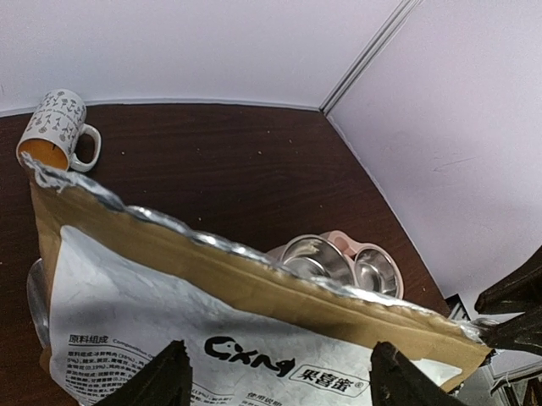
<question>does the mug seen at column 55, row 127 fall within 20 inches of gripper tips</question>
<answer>Yes.</answer>
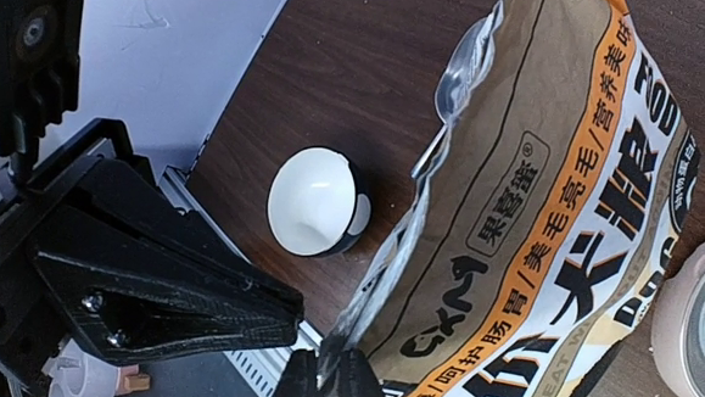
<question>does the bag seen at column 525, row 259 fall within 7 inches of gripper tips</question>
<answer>Yes.</answer>
